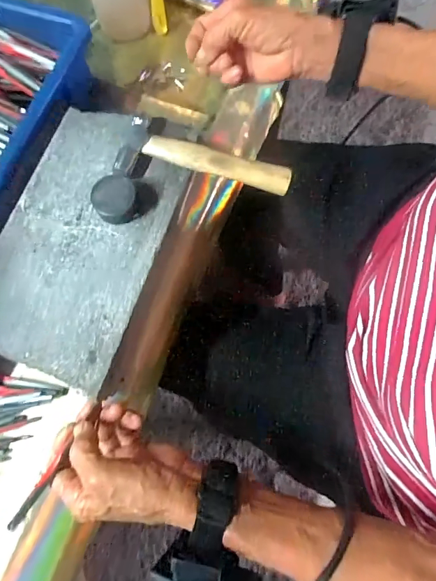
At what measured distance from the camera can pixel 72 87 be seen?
1.221ft

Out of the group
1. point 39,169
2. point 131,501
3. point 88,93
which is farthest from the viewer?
point 88,93

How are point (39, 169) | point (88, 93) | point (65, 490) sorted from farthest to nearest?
point (88, 93) > point (39, 169) > point (65, 490)

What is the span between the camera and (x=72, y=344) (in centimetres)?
31.1

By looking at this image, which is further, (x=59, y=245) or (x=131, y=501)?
(x=59, y=245)

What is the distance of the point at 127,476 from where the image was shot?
273 mm

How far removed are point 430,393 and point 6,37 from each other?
489 millimetres

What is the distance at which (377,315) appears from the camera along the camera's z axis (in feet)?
1.010

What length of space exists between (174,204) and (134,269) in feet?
0.221

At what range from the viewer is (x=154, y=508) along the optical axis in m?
0.269

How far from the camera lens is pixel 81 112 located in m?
0.357

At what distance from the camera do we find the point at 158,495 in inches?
10.60

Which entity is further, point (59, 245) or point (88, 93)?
point (88, 93)

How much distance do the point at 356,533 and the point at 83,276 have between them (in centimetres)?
26.7

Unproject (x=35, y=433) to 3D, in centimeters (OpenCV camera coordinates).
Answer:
(-16.0, 12.4, 35.1)

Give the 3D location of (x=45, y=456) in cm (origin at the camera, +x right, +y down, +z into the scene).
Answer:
(-14.8, 14.1, 34.5)

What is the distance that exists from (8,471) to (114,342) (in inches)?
5.97

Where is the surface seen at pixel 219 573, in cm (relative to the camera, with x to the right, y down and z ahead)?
(0.1, 17.7, 26.0)

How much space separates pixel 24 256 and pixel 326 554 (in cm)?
30.7

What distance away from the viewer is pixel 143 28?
43.7 centimetres

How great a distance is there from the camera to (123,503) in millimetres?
268

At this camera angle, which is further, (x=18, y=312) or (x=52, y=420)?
(x=52, y=420)

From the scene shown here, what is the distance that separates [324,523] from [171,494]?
4.05 inches
